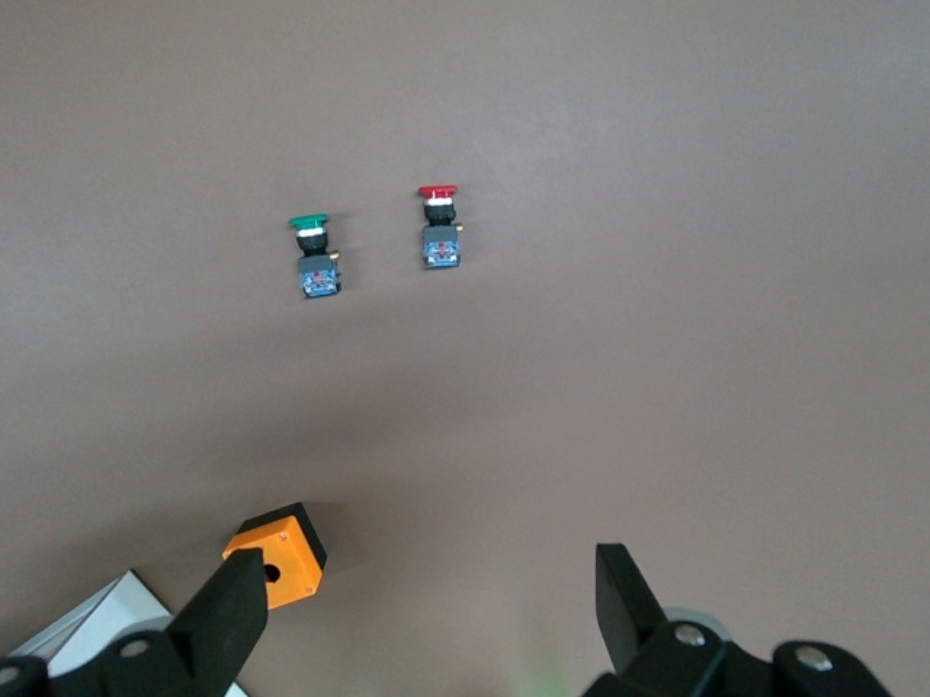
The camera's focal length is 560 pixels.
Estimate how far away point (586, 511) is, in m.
0.647
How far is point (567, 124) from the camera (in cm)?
55.3
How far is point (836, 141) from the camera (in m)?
0.567
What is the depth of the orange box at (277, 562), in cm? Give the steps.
Real size: about 10.1 cm
Opposite edges: (256, 517), (296, 602)
Apparent size = sqrt((296 - 256)^2 + (602 - 517)^2) = 94 px
Depth = focal length * real size / apparent size = 560 * 10.1 / 94 = 60.2 cm
